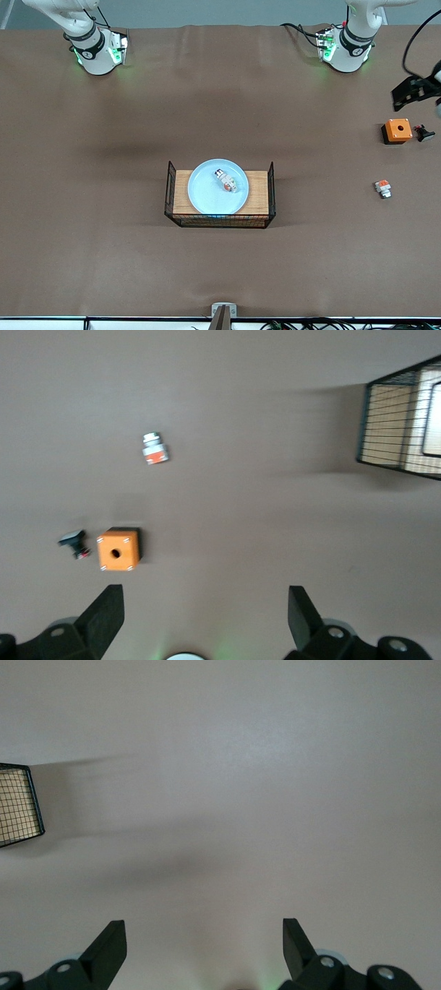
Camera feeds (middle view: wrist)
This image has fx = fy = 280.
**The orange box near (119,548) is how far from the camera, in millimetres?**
The orange box near (119,548) lies at roughly 593 millimetres from the camera.

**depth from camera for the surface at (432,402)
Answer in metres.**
The surface at (432,402) is at a depth of 0.407 metres.

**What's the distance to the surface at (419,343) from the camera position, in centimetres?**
From the lens, the surface at (419,343) is about 53.0 centimetres away.

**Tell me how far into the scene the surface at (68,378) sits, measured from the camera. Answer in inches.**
The surface at (68,378) is at a depth of 22.9 inches.

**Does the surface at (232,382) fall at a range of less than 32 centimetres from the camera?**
No

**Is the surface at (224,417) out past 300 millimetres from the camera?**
Yes

